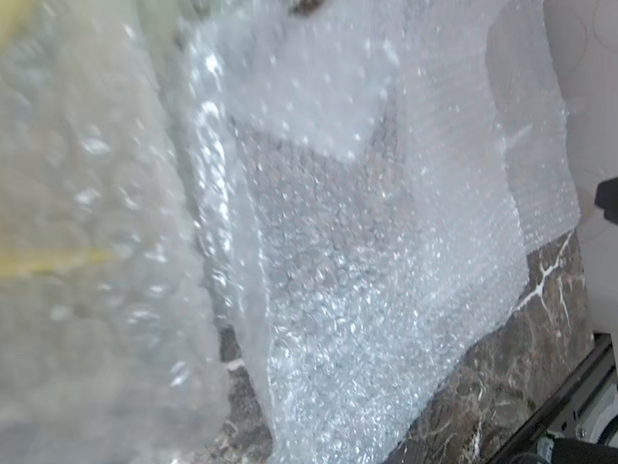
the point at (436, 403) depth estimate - 31.2 centimeters
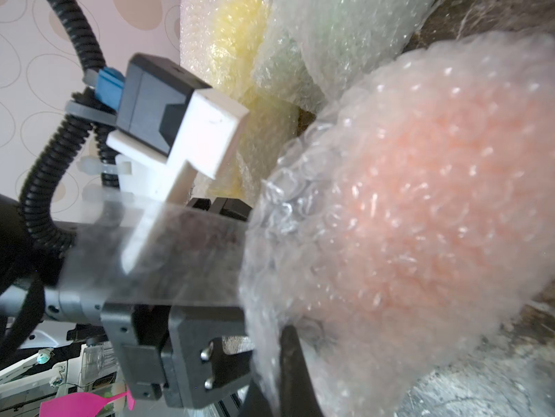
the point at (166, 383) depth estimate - 11.4 centimeters
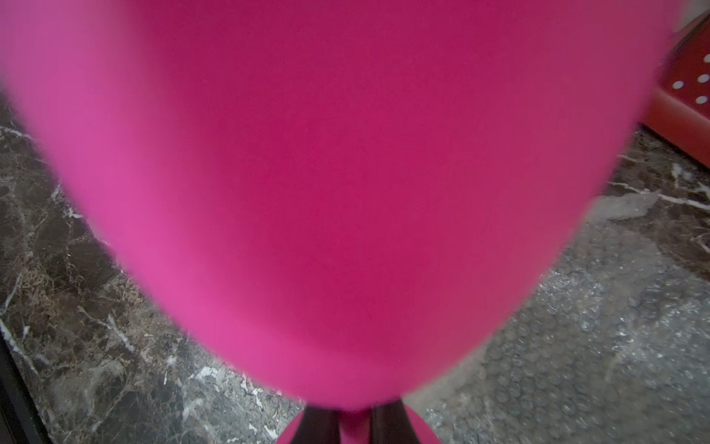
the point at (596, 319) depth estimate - 20.2 centimeters
